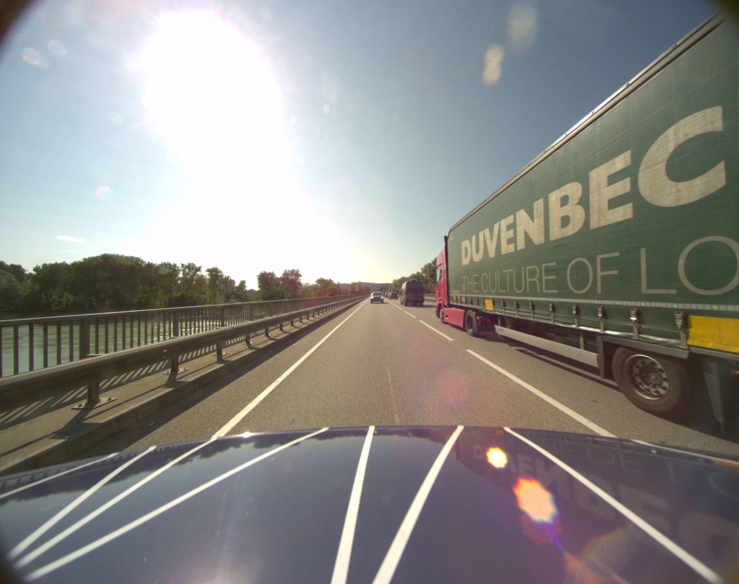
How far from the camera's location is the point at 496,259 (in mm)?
6547

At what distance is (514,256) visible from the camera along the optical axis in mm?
5651

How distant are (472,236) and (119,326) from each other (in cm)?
879

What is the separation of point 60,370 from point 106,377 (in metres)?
1.69

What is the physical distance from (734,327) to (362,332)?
9589mm

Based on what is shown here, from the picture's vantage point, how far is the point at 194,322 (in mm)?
6770

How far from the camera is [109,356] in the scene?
4.64 meters

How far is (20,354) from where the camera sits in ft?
11.4

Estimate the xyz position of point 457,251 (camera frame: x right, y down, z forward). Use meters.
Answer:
(3.28, -1.46, 9.62)

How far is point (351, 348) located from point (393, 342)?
1.58 metres

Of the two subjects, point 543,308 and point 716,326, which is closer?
point 716,326

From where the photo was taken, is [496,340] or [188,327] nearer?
[188,327]

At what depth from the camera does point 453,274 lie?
405 inches

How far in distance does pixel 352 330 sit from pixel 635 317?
9.45 meters

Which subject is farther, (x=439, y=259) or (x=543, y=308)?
(x=439, y=259)

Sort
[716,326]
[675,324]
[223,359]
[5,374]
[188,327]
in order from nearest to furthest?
[716,326]
[675,324]
[5,374]
[223,359]
[188,327]

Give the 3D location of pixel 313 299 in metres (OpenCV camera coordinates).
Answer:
(-4.14, 0.61, 19.78)

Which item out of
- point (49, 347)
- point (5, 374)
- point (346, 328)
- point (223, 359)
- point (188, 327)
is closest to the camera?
point (5, 374)

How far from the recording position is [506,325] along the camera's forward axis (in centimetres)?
635

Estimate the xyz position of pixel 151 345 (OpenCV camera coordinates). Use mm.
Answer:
(-4504, 1122, 5488)

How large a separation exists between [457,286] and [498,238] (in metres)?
3.64

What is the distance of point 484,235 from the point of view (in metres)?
7.27

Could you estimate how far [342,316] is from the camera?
18971mm
